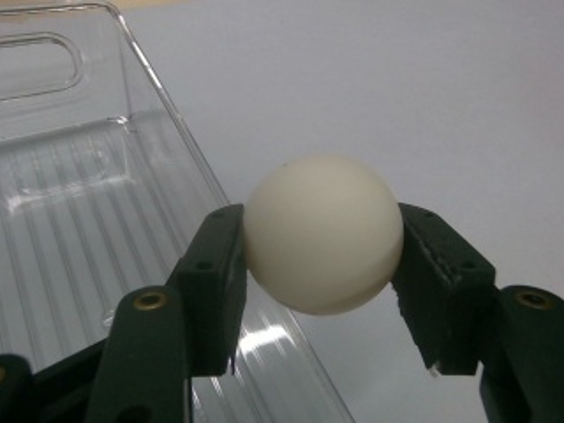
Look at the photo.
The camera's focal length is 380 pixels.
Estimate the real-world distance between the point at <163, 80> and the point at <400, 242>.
roughly 9.5 in
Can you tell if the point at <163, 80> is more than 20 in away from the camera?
no
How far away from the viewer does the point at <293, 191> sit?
roughly 2.9 in
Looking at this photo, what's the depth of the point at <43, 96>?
roughly 8.9 in
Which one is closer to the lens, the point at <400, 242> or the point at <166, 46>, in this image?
the point at <400, 242>
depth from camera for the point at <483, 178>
roughly 10.8 in
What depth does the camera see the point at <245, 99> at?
roughly 10.8 in
